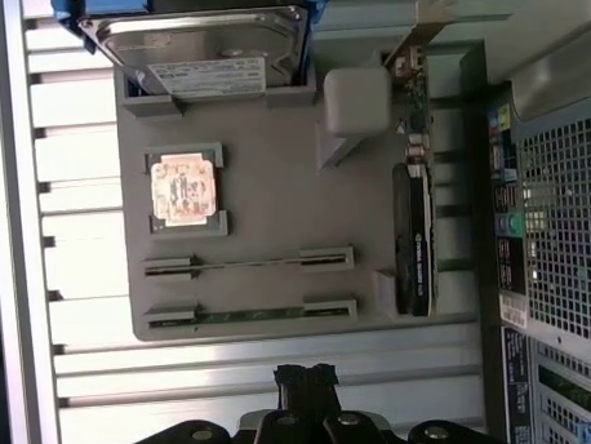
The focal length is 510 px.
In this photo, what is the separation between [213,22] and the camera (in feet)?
0.724

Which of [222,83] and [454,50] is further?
[454,50]

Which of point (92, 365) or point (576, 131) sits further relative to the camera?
point (92, 365)

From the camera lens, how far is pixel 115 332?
1.212ft

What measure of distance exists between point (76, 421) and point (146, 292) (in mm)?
113

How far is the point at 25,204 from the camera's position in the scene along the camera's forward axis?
365 millimetres

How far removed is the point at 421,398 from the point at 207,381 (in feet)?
0.524

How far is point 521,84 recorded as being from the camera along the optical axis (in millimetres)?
311

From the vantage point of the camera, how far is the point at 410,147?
30.6 cm

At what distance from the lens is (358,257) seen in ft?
1.194

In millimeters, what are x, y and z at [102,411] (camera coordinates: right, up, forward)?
(-143, -141, 370)

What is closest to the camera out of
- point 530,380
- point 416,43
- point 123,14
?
point 123,14

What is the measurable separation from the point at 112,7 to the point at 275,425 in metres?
0.183

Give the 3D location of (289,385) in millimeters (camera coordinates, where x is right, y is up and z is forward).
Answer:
(-2, -46, 141)

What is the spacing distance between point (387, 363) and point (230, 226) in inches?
6.07

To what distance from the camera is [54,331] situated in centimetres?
36.7

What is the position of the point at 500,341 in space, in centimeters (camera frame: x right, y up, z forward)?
(14.5, -8.5, 36.3)

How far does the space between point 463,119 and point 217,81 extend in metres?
0.183

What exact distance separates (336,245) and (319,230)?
0.016 meters

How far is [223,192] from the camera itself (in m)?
0.361

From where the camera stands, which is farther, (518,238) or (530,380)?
(530,380)

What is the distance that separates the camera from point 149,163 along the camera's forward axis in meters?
0.350

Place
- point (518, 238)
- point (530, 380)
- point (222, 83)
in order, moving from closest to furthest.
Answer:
point (222, 83) → point (518, 238) → point (530, 380)
